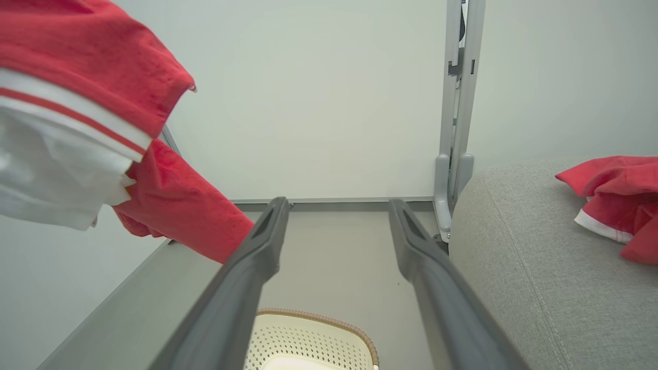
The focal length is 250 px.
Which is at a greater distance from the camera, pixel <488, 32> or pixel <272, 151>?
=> Pixel <272, 151>
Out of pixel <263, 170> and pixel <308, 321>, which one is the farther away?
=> Pixel <263, 170>
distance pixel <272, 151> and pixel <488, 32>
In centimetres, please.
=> 71.1 centimeters
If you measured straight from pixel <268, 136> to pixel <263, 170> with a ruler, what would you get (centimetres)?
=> 14.5 centimeters
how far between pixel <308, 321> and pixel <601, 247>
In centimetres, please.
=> 46.2 centimeters
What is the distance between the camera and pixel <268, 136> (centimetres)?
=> 87.6 centimeters
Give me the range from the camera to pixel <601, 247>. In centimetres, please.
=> 28.0 centimeters
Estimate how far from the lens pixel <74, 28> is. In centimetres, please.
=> 11.5 centimeters
